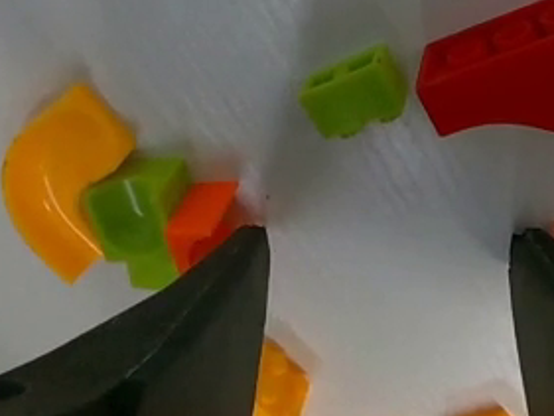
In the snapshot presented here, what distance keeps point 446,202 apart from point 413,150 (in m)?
0.01

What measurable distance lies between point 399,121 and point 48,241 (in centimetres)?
7.6

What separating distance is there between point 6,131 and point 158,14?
4.5 centimetres

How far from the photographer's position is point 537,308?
118 millimetres

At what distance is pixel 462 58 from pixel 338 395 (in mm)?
98

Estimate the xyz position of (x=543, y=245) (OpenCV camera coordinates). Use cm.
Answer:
(4.4, 0.6, 12.5)

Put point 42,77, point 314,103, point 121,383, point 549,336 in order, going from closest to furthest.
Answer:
point 121,383 → point 549,336 → point 314,103 → point 42,77

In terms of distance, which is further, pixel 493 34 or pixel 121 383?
pixel 493 34

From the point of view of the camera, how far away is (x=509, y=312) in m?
0.16

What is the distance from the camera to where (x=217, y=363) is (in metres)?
0.11

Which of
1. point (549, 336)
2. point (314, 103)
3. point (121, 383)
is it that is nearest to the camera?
point (121, 383)

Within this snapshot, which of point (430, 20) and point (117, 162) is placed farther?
point (117, 162)

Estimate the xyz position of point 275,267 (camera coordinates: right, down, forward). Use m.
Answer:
(0.000, 0.012, 0.166)

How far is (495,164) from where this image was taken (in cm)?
13.7

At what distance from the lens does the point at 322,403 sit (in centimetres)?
19.0

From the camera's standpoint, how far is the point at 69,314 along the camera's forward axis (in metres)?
0.19

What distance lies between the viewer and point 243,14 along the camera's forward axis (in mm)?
132

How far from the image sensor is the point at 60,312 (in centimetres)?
19.2

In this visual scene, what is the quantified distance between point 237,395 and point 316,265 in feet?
0.15

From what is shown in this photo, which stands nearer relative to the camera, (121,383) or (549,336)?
(121,383)

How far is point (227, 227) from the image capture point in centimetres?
15.5

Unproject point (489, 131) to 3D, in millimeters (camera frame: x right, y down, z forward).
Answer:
(37, -13, 133)
